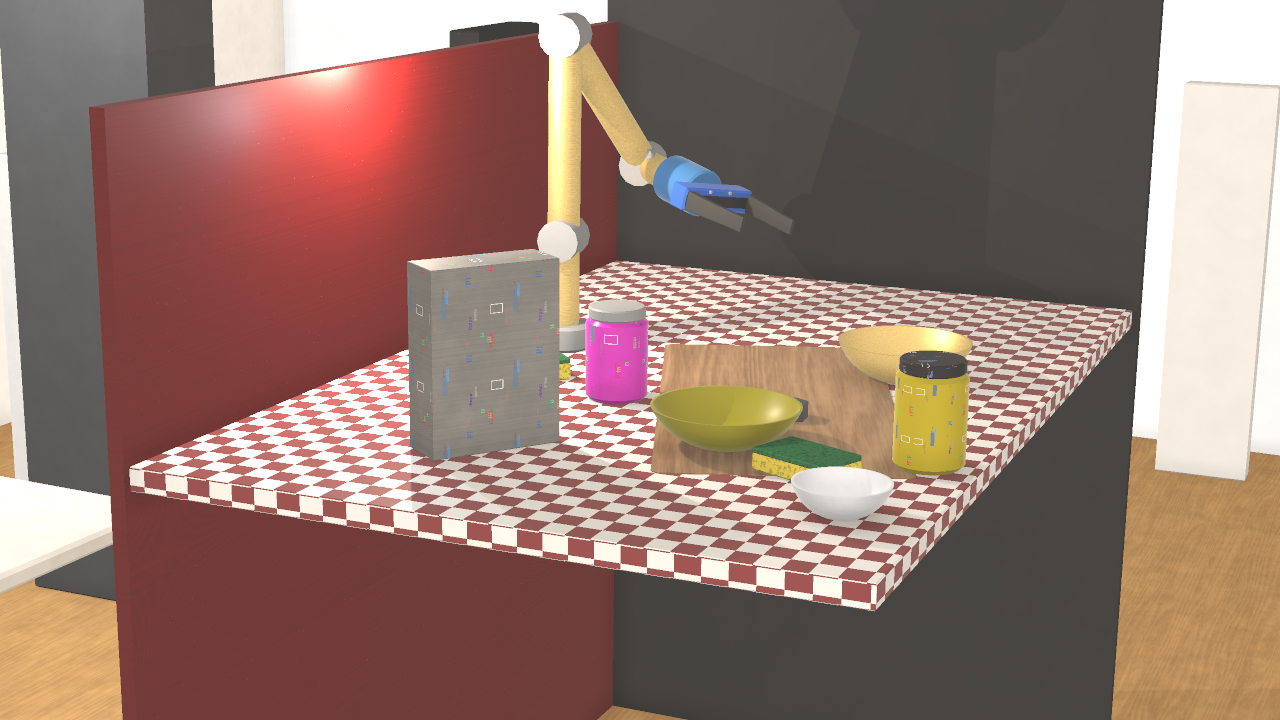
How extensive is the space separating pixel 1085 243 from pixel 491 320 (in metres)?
1.175

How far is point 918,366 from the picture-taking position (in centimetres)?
220.1

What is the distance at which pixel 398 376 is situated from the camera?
2.627 m

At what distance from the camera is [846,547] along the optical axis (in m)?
1.996

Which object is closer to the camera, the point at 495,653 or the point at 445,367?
the point at 445,367

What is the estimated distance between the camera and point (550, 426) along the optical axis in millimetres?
2332

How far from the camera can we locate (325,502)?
213.2 centimetres

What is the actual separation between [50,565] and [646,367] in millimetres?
1032

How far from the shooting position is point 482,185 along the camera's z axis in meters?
2.923

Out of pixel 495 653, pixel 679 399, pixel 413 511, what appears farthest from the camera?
pixel 495 653

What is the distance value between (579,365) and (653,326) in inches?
10.04

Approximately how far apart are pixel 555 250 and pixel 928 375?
703 millimetres

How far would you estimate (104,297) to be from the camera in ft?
7.146

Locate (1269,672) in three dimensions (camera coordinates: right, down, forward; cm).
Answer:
(117.5, 58.4, 377.0)

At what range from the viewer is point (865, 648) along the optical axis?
336.6 centimetres

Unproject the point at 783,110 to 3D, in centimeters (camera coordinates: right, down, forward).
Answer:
(22.9, -39.8, 321.7)

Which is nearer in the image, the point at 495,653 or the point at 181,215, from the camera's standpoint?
the point at 181,215
